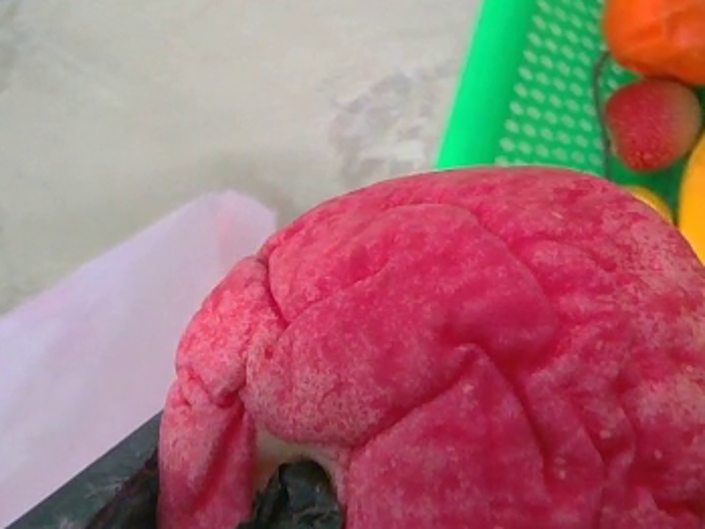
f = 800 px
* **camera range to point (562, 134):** 30.3 centimeters
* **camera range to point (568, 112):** 30.4 centimeters
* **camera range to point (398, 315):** 7.3 centimeters
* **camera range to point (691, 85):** 30.3 centimeters
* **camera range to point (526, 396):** 7.0 centimeters
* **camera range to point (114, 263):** 37.2 centimeters
